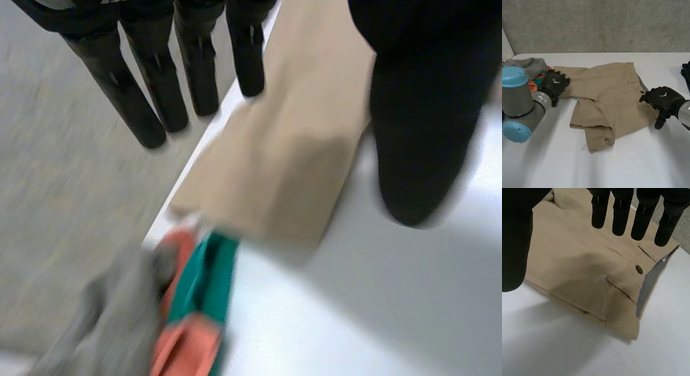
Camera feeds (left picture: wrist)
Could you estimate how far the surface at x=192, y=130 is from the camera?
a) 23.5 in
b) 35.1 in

a

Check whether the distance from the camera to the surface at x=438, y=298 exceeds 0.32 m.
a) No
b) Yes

a

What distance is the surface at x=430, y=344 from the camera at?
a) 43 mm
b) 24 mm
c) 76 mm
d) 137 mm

d

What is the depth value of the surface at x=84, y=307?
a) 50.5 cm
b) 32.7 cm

b

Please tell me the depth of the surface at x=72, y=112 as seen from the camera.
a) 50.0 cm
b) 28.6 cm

a

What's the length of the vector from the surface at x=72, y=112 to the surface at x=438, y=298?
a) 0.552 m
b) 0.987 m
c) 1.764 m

a

